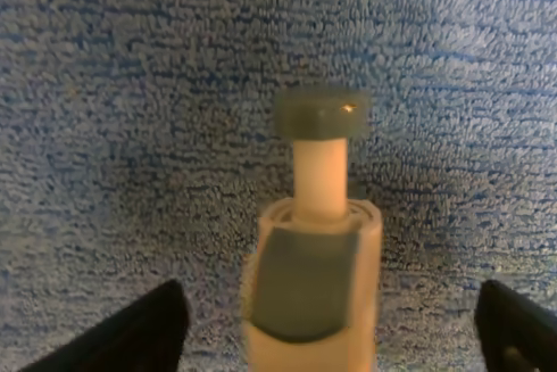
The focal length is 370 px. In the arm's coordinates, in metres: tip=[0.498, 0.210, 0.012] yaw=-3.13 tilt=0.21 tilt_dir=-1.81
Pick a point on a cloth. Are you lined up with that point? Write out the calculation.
Cloth: at (534, 98)
Where the gripper would land: (323, 305)
Offset right in the picture ≈ 0.054 m
Offset up in the picture ≈ 0.052 m
Picture right, in the arm's axes = (cos(yaw), sin(yaw)) = (cos(-3.13), sin(-3.13)) = (-1.000, -0.012)
Picture up, in the arm's axes = (-sin(yaw), cos(yaw)) = (0.012, -1.000)
Move = offset right × picture right + offset up × picture up = 0.054 × (-1.000, -0.012) + 0.052 × (0.012, -1.000) = (-0.053, -0.053) m
Goal = tip + move = (0.498, 0.210) + (-0.053, -0.053) = (0.445, 0.157) m
Distance to move = √((-0.053)² + (-0.053)²) = 0.075 m
Lined up (within 0.02 m)? 0.075 ≥ 0.02, so no
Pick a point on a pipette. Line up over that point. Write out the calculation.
Pipette: at (312, 292)
Where the gripper would land: (323, 305)
Offset right in the picture ≈ -0.003 m
Offset up in the picture ≈ 0.012 m
Picture right, in the arm's axes = (cos(yaw), sin(yaw)) = (cos(-3.13), sin(-3.13)) = (-1.000, -0.012)
Picture up, in the arm's axes = (-sin(yaw), cos(yaw)) = (0.012, -1.000)
Move = offset right × picture right + offset up × picture up = -0.003 × (-1.000, -0.012) + 0.012 × (0.012, -1.000) = (0.003, -0.012) m
Goal = tip + move = (0.498, 0.210) + (0.003, -0.012) = (0.501, 0.198) m
Distance to move = √(0.003² + (-0.012)²) = 0.012 m
Lined up before moving (within 0.02 m)? 0.012 < 0.02, so yes
